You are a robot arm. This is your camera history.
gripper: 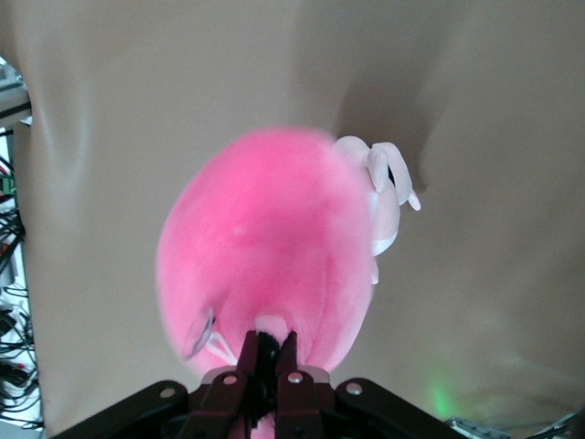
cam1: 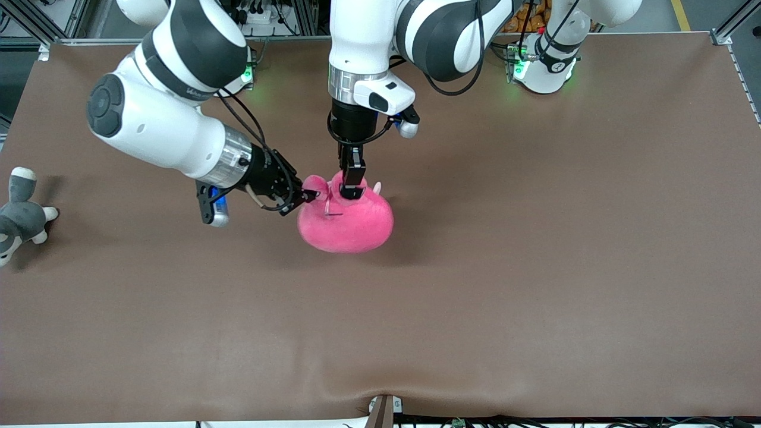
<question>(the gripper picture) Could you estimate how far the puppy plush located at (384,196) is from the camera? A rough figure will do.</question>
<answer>15 inches.</answer>
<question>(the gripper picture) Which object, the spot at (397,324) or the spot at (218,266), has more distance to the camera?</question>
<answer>The spot at (397,324).</answer>
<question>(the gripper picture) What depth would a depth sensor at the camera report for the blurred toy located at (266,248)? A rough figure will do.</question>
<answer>7 inches.</answer>
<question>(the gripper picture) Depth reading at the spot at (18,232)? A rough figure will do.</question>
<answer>25 inches.</answer>
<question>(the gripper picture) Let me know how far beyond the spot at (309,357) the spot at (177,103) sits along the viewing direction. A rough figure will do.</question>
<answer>13 inches.</answer>
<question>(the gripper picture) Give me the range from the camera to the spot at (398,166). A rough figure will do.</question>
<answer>18 inches.</answer>
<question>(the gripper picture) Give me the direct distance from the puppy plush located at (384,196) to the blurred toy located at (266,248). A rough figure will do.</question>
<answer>9 inches.</answer>
